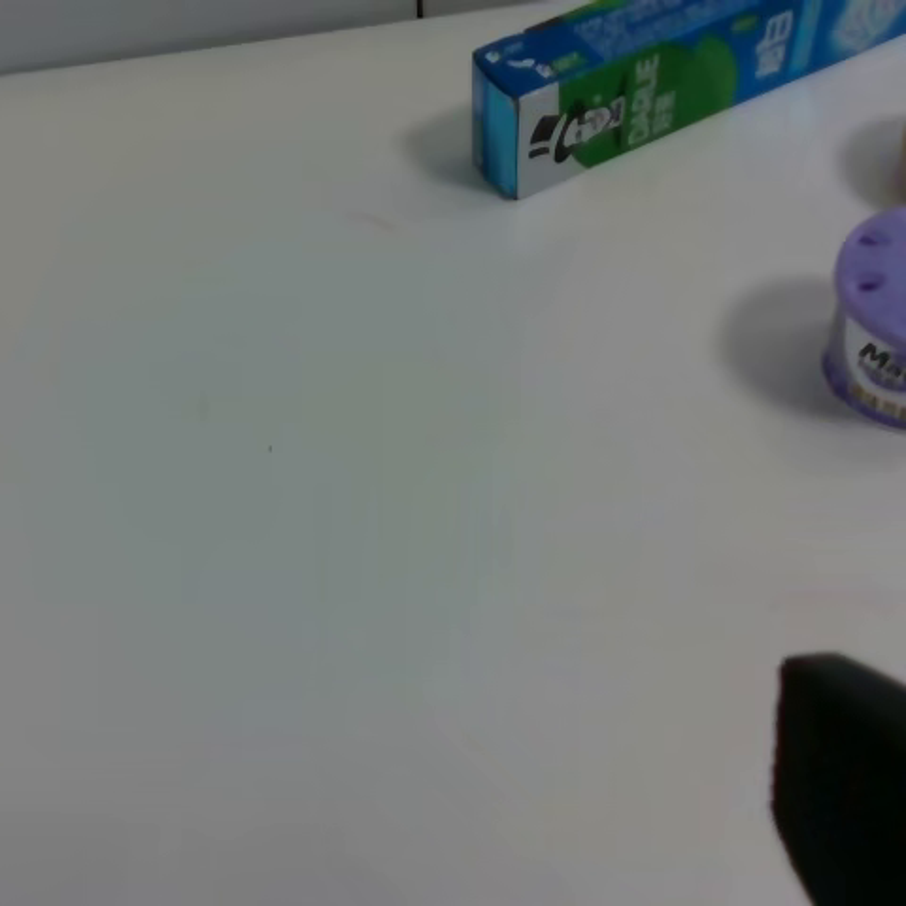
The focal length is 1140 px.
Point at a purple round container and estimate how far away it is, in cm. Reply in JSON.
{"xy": [872, 321], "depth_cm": 41.4}
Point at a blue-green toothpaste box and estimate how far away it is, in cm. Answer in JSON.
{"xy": [642, 97], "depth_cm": 54.0}
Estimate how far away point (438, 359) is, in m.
0.498
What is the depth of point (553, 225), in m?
0.543
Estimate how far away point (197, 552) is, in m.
0.446
